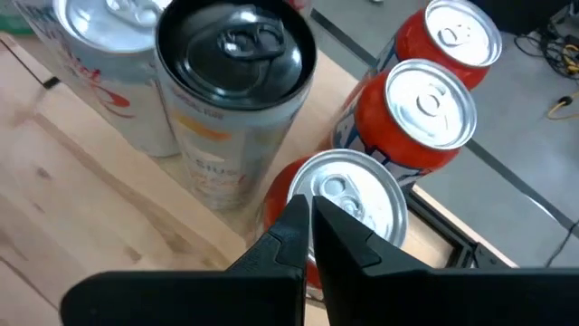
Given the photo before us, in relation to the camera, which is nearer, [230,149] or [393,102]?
[230,149]

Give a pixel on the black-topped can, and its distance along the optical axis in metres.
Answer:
[237, 67], 0.097 metres

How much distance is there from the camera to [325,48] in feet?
5.27

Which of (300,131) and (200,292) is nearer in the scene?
(200,292)

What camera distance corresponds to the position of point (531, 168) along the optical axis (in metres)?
1.64

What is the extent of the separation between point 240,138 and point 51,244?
34.0cm

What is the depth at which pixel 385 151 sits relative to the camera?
0.508ft

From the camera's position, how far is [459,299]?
3.5 cm

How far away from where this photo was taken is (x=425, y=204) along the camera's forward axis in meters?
0.43

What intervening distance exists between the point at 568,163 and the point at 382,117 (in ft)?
7.28

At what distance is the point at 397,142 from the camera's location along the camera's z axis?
5.90 inches

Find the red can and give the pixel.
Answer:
(348, 210)

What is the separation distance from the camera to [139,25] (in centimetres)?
13.1

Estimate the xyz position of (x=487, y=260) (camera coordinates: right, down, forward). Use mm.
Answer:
(280, 140, 410)

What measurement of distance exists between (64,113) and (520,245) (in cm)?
187.2

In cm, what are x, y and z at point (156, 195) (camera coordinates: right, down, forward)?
(-16.2, 4.3, 36.3)

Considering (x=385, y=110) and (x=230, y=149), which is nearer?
(x=230, y=149)

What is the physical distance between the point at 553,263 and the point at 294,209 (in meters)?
1.97

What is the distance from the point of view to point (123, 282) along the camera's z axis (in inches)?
1.35
